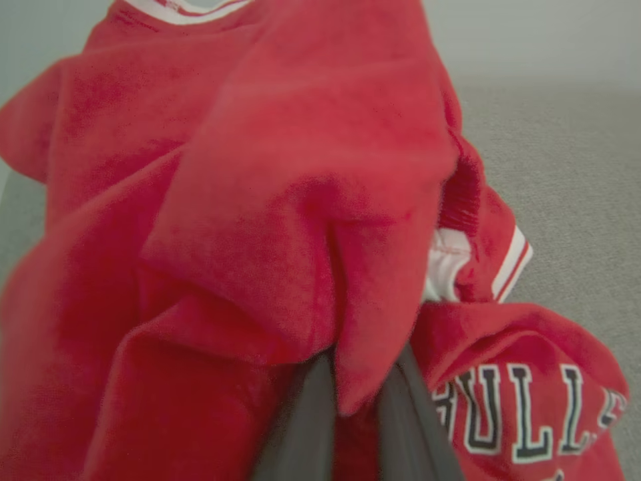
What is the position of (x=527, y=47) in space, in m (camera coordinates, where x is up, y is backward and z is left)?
(0.224, -0.361, -0.237)

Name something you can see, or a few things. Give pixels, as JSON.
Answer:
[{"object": "seat", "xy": [635, 234]}]

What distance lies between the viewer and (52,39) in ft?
1.00

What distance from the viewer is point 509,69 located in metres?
0.39

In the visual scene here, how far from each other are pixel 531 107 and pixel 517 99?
0.01 m

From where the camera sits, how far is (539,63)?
382mm

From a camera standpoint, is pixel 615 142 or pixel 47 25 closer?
pixel 615 142

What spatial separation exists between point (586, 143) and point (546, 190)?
0.199ft

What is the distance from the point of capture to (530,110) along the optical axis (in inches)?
8.31

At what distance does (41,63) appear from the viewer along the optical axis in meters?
0.32

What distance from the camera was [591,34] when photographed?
353 mm

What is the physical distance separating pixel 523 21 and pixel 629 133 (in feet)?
0.64

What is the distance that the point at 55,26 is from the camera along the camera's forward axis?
29.7 centimetres

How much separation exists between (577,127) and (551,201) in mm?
76

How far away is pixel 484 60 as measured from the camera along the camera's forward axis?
0.37 m

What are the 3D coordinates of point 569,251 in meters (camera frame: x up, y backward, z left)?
(-0.005, -0.161, -0.134)
